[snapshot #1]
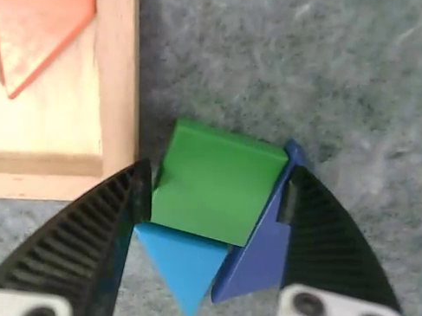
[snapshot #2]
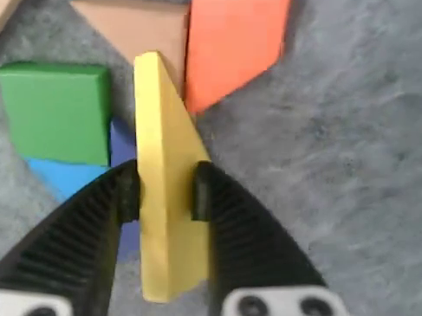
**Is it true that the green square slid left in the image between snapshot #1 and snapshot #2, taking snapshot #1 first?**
Yes.

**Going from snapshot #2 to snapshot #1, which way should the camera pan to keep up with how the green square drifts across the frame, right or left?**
Right.

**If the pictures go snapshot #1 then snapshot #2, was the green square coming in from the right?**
Yes.

